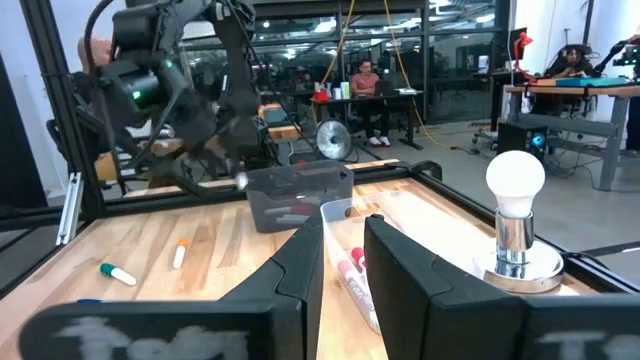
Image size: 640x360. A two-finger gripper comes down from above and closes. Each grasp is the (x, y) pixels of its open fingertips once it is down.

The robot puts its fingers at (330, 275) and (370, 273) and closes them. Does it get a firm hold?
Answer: Yes

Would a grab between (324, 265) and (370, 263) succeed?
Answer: Yes

